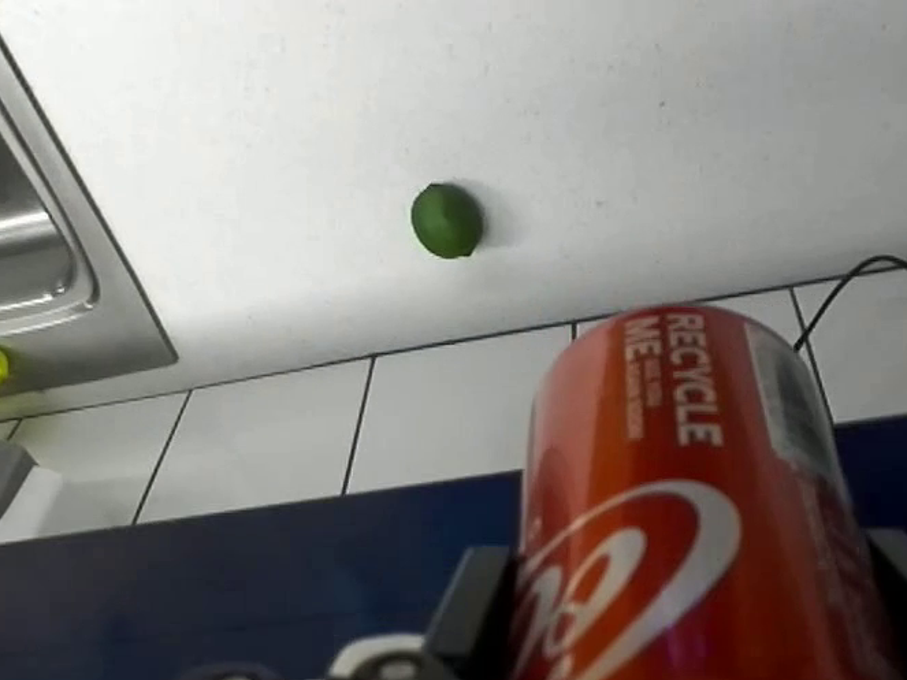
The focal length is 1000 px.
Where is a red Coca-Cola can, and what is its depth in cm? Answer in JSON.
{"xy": [702, 665], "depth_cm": 12.1}
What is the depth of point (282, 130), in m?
0.841
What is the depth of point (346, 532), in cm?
31.3
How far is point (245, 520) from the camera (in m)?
0.328
